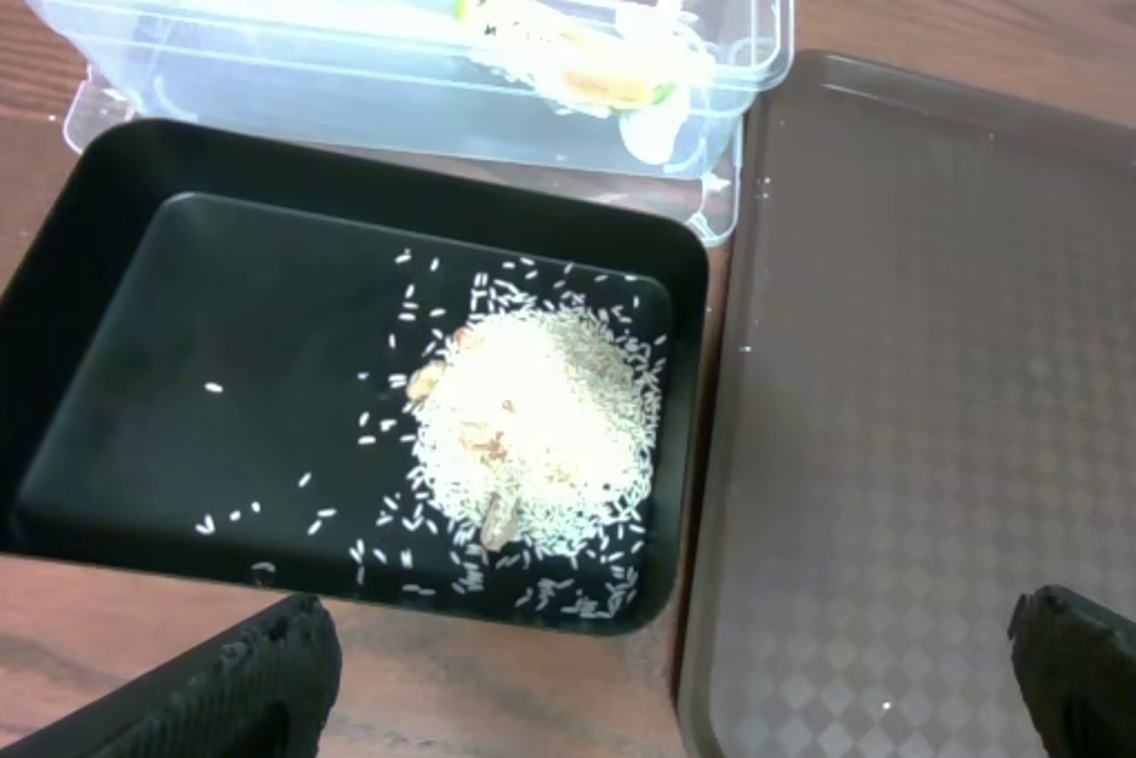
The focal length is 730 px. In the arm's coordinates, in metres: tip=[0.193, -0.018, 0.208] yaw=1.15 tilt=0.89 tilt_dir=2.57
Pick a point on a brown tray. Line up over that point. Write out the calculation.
Brown tray: at (992, 439)
Going straight down, the gripper lands at: (565, 673)
Error right in the image ≈ 0.207 m
Error up in the image ≈ 0.113 m
Image right, in the arm's axes = (cos(yaw), sin(yaw)) = (cos(1.15), sin(1.15)) = (0.408, 0.913)
Image up, in the arm's axes = (-sin(yaw), cos(yaw)) = (-0.913, 0.408)
Move = error right × image right + error up × image up = 0.207 × (0.408, 0.913) + 0.113 × (-0.913, 0.408) = (-0.019, 0.235) m
Target = tip + move = (0.193, -0.018) + (-0.019, 0.235) = (0.174, 0.217) m
Distance to move = √((-0.019)² + 0.235²) = 0.236 m
Lined up already (within 0.02 m)? 0.236 ≥ 0.02, so no
